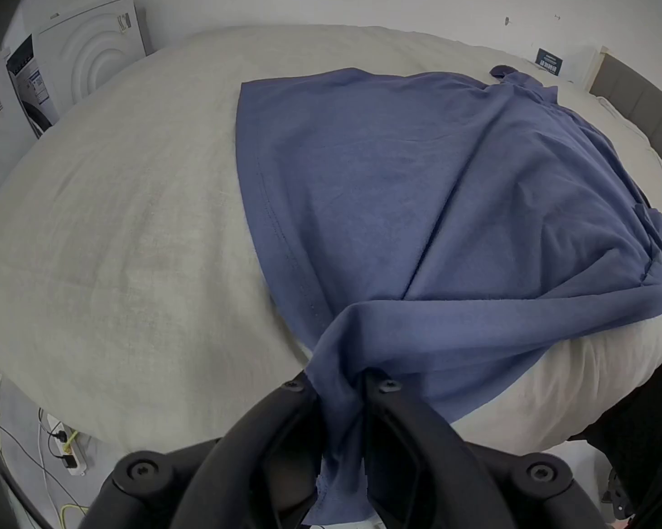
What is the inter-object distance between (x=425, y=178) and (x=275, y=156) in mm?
115

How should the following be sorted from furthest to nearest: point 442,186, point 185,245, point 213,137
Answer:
point 213,137
point 442,186
point 185,245

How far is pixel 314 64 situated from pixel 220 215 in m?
0.309

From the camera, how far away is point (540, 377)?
0.113 m

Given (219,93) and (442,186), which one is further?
(219,93)

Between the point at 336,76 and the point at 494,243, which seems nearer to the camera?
the point at 494,243

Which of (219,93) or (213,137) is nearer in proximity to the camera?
(213,137)

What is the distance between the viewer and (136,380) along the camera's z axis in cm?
10.4

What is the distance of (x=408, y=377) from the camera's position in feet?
0.394

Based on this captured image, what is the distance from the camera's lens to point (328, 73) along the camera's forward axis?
27.2 centimetres

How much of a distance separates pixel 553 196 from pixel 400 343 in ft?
0.661

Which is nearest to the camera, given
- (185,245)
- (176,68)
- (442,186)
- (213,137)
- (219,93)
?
(185,245)

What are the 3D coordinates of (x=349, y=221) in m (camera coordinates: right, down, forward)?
(0.011, -0.027, 0.156)

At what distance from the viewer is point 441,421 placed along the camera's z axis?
64mm

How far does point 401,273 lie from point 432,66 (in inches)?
16.98

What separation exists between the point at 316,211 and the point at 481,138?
0.189m

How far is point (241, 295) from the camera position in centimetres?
13.0

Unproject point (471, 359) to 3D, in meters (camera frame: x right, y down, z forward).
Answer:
(0.074, 0.052, 0.118)

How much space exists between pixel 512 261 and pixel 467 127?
15.1 cm

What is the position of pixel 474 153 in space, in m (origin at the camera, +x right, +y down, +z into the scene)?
(0.130, -0.101, 0.195)

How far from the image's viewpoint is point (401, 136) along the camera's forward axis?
0.203 meters

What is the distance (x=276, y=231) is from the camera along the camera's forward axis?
0.150 metres

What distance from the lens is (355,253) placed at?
146mm
